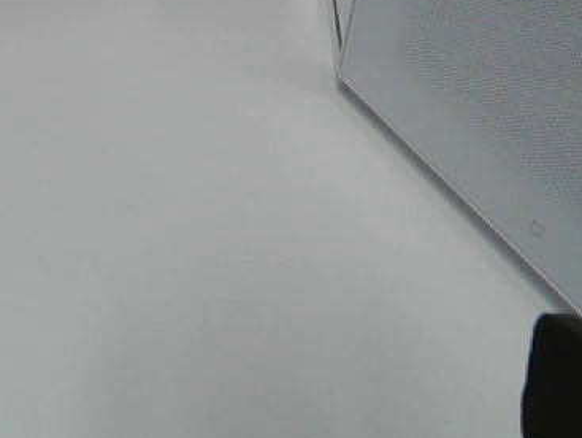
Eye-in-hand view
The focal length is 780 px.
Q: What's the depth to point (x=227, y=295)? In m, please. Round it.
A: about 0.42 m
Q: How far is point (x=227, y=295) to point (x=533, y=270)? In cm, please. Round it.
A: about 17 cm
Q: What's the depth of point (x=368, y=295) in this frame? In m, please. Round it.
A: about 0.43 m
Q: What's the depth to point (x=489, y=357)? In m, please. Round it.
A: about 0.42 m
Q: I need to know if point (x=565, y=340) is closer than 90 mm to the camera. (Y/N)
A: N
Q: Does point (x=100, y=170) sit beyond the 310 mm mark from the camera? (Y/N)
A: Y
